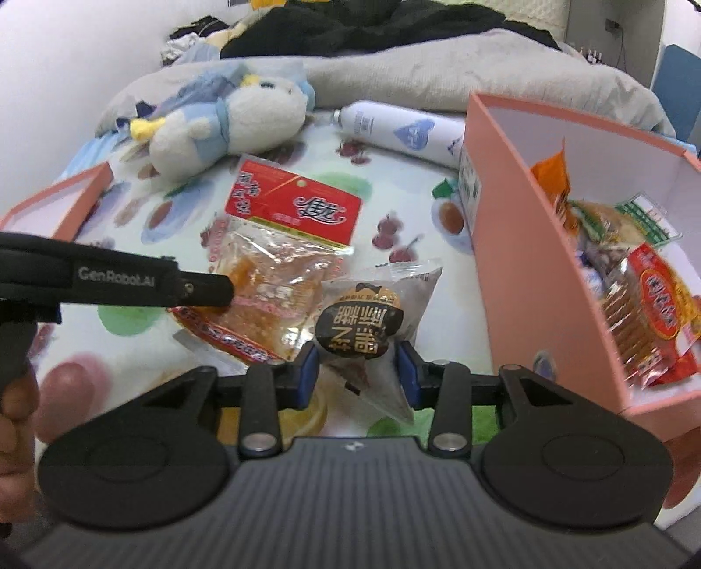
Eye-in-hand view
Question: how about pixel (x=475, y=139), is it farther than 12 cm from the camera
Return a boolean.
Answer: True

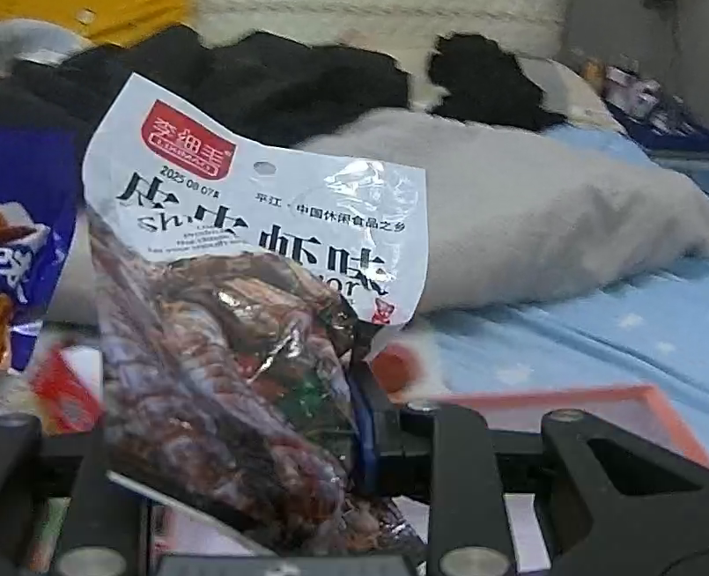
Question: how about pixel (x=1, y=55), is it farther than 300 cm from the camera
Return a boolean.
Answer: False

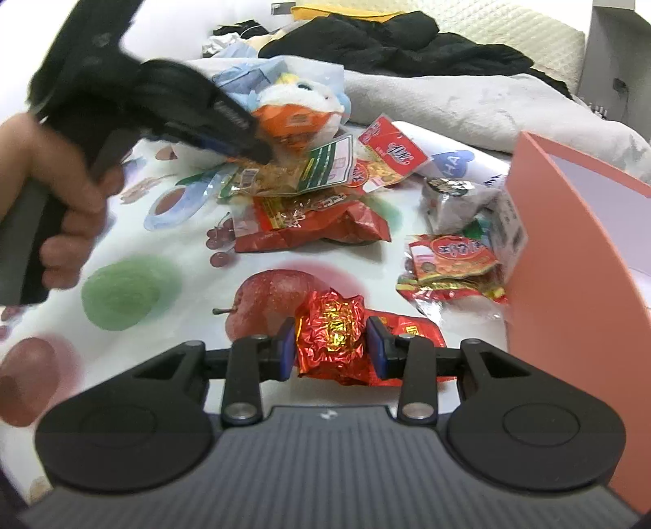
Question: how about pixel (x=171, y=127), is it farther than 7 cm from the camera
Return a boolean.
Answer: True

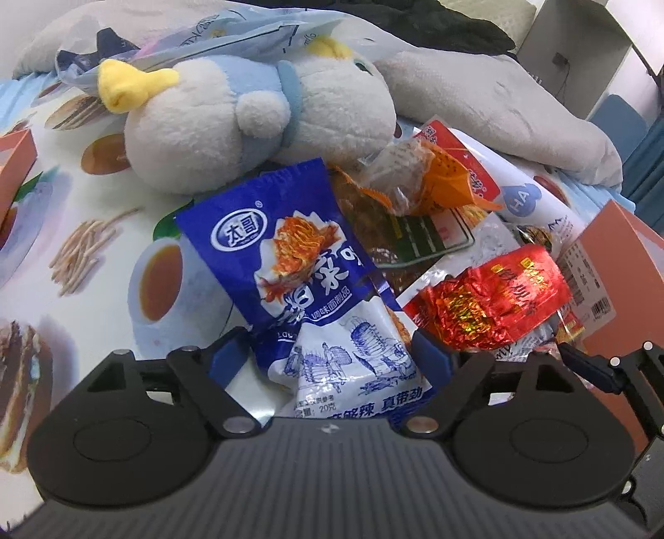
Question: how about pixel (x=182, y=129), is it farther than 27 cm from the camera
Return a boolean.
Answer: False

